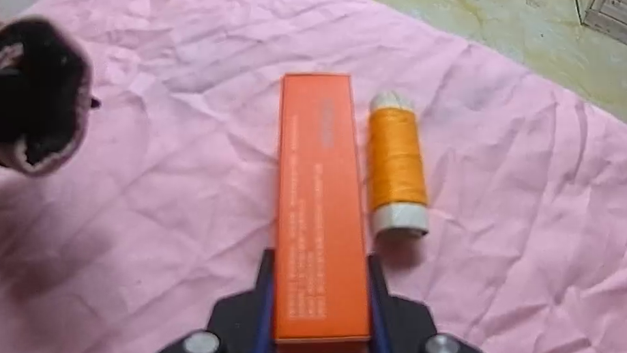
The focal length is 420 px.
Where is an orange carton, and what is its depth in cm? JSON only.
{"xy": [321, 306], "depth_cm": 9.7}
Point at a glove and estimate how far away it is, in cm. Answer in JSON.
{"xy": [37, 44], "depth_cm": 8.6}
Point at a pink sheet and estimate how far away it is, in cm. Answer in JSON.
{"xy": [52, 287], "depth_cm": 12.4}
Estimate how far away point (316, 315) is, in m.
0.096
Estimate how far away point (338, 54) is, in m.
0.193
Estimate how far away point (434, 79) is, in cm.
18.2
